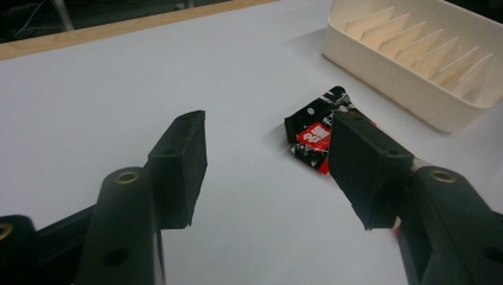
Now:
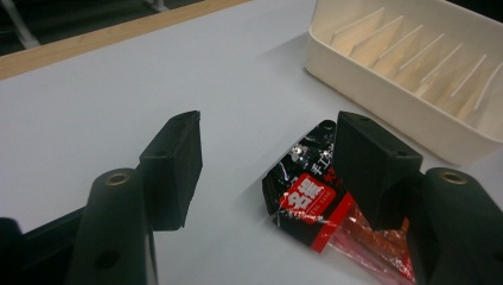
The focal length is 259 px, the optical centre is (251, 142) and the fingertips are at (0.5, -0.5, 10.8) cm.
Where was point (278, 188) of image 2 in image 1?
[296, 129]
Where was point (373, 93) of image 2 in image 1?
[378, 70]
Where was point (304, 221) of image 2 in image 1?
[314, 152]
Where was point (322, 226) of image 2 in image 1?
[327, 155]
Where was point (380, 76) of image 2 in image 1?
[385, 56]
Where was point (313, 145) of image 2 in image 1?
[325, 105]
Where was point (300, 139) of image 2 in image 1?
[316, 99]
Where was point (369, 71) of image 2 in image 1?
[376, 52]
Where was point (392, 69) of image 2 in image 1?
[396, 53]
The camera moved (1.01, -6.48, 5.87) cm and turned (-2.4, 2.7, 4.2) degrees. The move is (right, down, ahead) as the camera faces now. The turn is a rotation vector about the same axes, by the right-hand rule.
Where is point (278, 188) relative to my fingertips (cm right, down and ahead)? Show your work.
Same point in image 1: (296, 129)
Lens distortion: small
Without the rotation = (296, 129) rotated by (2.4, -2.7, -4.2) degrees = (282, 115)
Disparity in y = 115 - 188 = -73 px
Pixels from centre = 115 - 142 = -27 px
Depth = (focal length * move down - pixels from centre * move ahead) / disparity = (259 * (-6.48) - (-27) * 5.87) / (-73) = (-1678.32 - (-158.49)) / (-73) = -1519.83 / (-73) = 20.8 cm
Right of the camera = (x - centre x) * depth / focal length = (278 - 251) * 20.8 / 259 = 2.2 cm
Down from the camera = (y - centre y) * depth / focal length = (188 - 142) * 20.8 / 259 = 3.7 cm
Offset = (right, down, depth) - fingertips = (2.2, 3.7, 20.8) - (0.5, -0.5, 10.8) = (1.7, 4.2, 10.0) cm
Between the fingers? no
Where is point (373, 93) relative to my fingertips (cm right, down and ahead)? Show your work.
Same point in image 1: (378, 70)
Lens distortion: small
Without the rotation = (378, 70) rotated by (2.4, -2.7, -4.2) degrees = (359, 51)
Disparity in y = 51 - 93 = -42 px
Pixels from centre = 51 - 142 = -91 px
Depth = (focal length * move down - pixels from centre * move ahead) / disparity = (259 * (-6.48) - (-91) * 5.87) / (-42) = (-1678.32 - (-534.17)) / (-42) = -1144.15 / (-42) = 27.2 cm
Right of the camera = (x - centre x) * depth / focal length = (373 - 251) * 27.2 / 259 = 12.8 cm
Down from the camera = (y - centre y) * depth / focal length = (93 - 142) * 27.2 / 259 = -5.1 cm
Offset = (right, down, depth) - fingertips = (12.8, -5.1, 27.2) - (0.5, -0.5, 10.8) = (12.3, -4.6, 16.4) cm
Between the fingers? no
